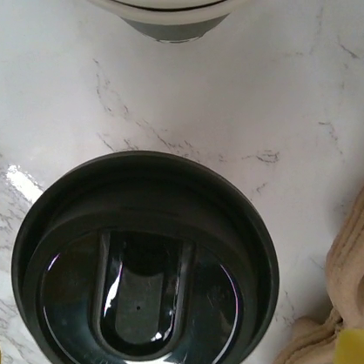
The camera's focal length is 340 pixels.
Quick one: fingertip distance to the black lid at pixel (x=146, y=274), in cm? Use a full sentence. The straight-line distance between the gripper tips and the black lid at pixel (x=146, y=274) is 2.0 cm.
